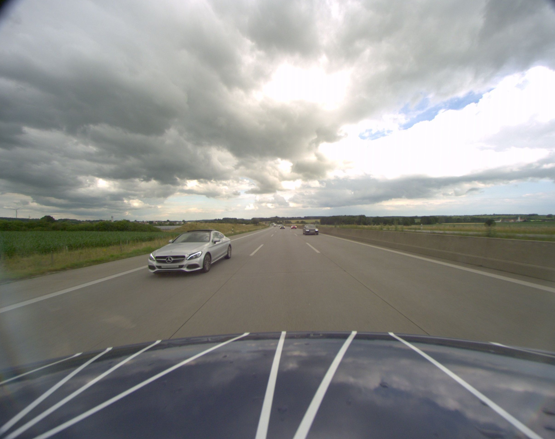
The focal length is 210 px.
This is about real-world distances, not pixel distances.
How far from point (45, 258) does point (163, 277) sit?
20.2m

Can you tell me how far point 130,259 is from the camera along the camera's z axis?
1160cm

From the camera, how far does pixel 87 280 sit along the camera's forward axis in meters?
7.17

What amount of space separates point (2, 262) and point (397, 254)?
27.6m

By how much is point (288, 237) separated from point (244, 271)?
18.1 metres

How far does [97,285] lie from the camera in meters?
6.43

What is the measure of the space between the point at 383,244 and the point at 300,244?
617 cm

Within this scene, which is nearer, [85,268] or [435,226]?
[85,268]

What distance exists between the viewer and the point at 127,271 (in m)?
8.49

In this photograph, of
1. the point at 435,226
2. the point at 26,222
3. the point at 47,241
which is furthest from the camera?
the point at 26,222

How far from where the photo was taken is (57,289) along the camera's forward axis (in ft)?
20.3

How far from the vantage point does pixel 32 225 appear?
6445cm

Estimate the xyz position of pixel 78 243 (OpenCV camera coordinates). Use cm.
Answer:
(-2313, 286, 2505)

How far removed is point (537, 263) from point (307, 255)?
7633mm

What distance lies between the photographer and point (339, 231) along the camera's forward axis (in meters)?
23.8

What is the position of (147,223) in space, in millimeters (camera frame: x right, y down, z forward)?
(-43120, 1572, 71075)

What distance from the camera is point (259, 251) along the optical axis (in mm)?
13317

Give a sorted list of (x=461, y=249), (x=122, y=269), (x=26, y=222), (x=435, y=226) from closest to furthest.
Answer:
(x=461, y=249)
(x=122, y=269)
(x=435, y=226)
(x=26, y=222)

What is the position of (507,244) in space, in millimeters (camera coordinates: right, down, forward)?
(6582, 731, 5712)

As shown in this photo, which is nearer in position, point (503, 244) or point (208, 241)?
point (503, 244)

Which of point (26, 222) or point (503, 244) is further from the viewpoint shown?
point (26, 222)

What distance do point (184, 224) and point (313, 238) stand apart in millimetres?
61303

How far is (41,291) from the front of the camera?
606 cm
